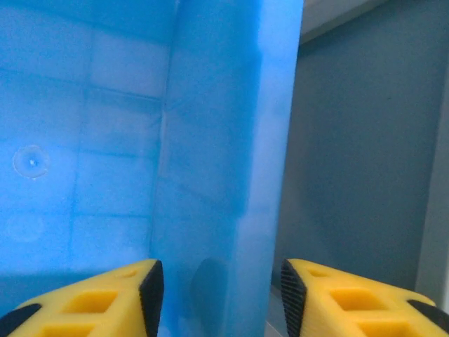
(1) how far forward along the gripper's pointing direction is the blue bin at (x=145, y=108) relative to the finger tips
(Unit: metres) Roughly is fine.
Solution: About 0.09m
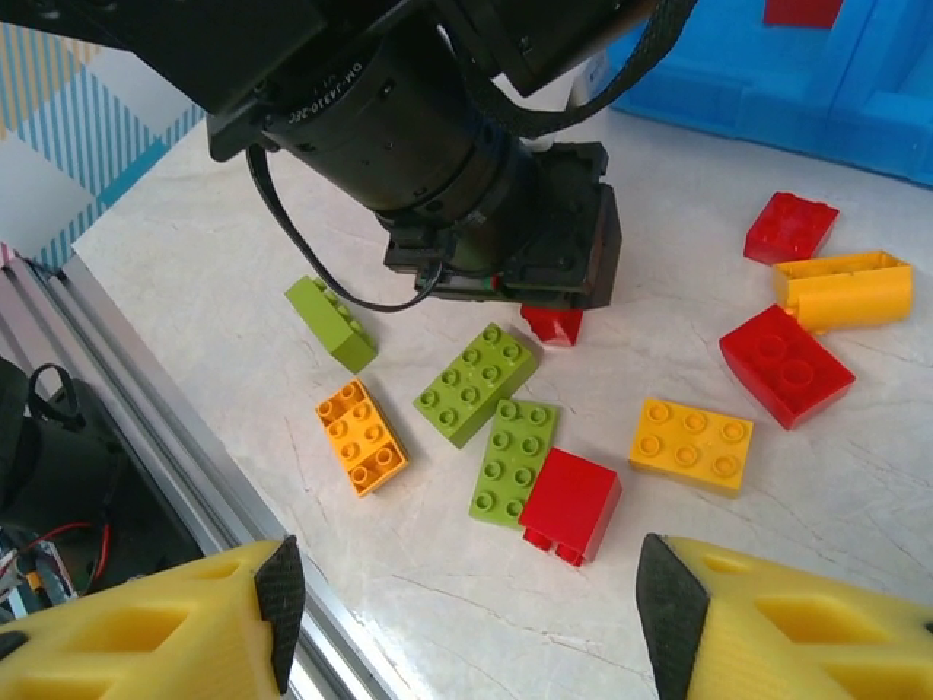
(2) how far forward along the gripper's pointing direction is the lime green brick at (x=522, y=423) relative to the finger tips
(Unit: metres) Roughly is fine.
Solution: About 0.18m
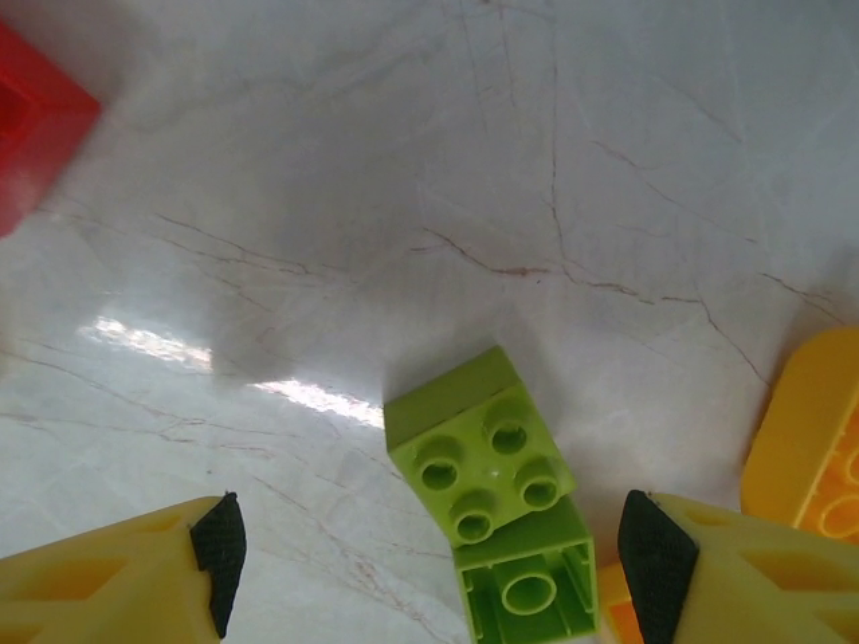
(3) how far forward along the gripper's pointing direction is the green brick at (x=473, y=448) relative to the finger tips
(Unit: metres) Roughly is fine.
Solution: About 0.02m
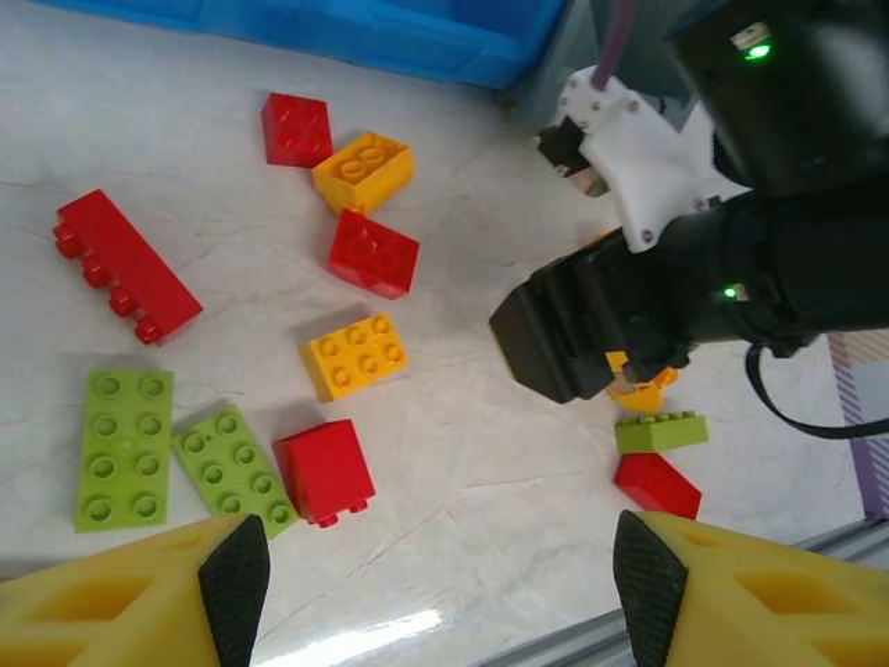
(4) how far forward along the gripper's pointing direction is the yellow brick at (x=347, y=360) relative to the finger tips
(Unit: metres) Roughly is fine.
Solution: About 0.17m
